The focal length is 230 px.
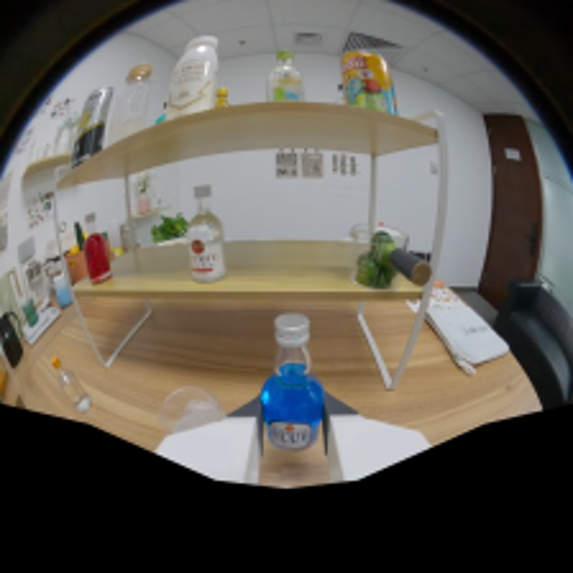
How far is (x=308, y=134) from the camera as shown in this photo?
21.2 cm

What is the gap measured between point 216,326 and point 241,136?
0.34 m

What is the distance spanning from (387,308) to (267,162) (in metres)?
1.72

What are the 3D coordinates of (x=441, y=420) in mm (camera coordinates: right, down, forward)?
(210, 181, 204)

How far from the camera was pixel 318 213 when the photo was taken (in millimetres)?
1904

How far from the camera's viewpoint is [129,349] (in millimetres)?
338

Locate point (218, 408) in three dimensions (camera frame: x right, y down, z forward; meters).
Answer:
(-0.063, 0.112, 0.180)

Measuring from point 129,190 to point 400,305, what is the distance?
2.158 feet

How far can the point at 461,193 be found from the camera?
168.1 cm

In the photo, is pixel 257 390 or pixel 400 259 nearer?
pixel 400 259

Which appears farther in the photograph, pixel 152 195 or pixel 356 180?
pixel 356 180

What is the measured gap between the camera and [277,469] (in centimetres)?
17.8

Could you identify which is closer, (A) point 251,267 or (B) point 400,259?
(B) point 400,259

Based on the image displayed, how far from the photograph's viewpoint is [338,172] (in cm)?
173.1

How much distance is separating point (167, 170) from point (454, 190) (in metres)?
2.81

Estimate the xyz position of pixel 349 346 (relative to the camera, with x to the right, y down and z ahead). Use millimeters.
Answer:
(108, 102, 368)

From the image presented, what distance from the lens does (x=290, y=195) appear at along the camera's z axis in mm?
1839

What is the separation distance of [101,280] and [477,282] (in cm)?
338.4

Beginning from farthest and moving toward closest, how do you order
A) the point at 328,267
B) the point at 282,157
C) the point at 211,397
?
the point at 282,157 → the point at 328,267 → the point at 211,397

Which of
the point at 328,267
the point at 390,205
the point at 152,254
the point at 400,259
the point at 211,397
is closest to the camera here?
the point at 400,259

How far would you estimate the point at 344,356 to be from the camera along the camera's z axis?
34.5 centimetres

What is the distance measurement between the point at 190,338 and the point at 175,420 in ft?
0.72

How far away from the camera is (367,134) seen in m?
0.18
